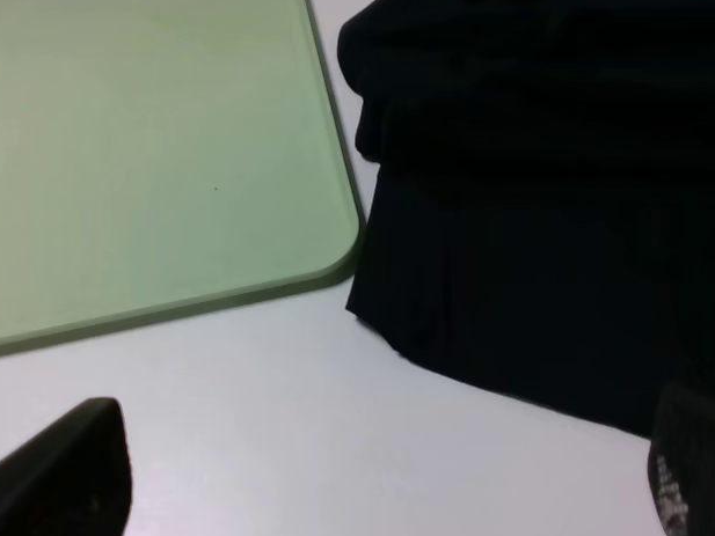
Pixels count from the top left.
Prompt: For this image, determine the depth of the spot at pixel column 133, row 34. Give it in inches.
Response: 21.5 in

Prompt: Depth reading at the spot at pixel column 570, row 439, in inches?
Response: 14.2 in

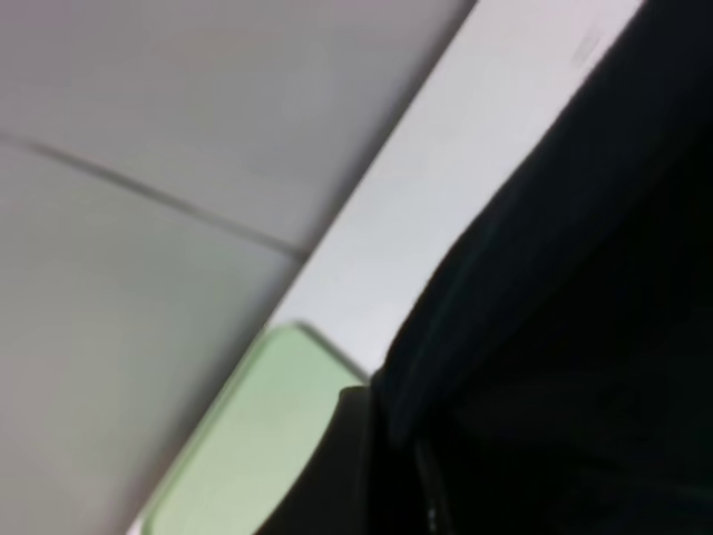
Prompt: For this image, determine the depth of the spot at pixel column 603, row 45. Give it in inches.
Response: 21.3 in

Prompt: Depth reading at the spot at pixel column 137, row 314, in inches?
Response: 22.7 in

